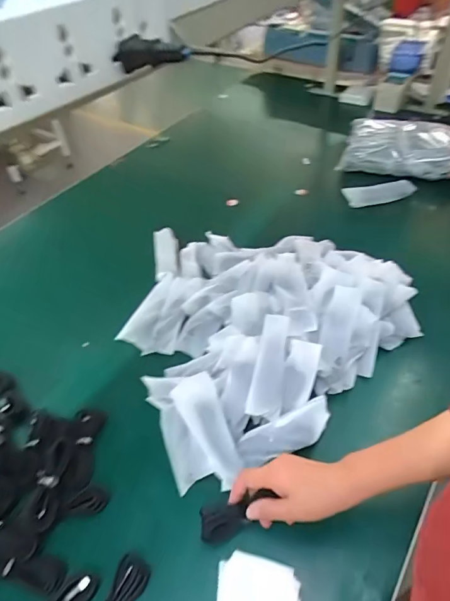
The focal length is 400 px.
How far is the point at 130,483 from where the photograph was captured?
1.776 ft

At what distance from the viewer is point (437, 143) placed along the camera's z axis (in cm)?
97.1

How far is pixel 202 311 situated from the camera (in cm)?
70.1

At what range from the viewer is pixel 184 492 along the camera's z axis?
0.521 metres

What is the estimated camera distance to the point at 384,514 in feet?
1.560

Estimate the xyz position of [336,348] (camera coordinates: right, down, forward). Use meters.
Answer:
(0.161, 0.069, 0.577)

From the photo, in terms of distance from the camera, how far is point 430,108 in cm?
128.1

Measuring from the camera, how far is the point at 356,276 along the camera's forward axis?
638mm

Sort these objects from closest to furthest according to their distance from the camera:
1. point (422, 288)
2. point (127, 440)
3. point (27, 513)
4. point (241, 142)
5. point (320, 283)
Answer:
1. point (27, 513)
2. point (127, 440)
3. point (320, 283)
4. point (422, 288)
5. point (241, 142)

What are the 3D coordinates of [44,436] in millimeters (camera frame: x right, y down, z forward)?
(-255, 192, 564)

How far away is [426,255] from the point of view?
1.086 m

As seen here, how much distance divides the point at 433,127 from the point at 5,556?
124.6 centimetres

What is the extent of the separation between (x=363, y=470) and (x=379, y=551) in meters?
0.119

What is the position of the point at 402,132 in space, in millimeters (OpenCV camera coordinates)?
(449, -423, 1011)

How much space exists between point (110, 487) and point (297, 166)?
1.132 metres

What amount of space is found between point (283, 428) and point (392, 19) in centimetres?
161.4

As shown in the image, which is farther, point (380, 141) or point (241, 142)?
point (241, 142)

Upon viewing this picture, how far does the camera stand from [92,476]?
0.540m

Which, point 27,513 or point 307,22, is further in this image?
point 307,22

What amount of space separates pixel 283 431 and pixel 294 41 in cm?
124.7

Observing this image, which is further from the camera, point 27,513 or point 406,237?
point 406,237

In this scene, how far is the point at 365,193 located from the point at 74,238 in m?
0.682

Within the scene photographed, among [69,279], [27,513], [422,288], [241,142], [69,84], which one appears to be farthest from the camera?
[241,142]
